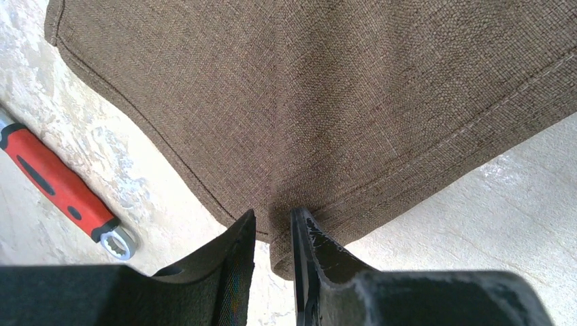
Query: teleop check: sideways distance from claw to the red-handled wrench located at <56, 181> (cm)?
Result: left: 17 centimeters
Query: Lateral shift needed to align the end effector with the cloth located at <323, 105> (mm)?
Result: right: 21 millimeters
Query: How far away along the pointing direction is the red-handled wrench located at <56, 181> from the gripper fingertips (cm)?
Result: roughly 6 centimeters
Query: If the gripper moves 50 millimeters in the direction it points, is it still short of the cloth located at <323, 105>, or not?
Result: no
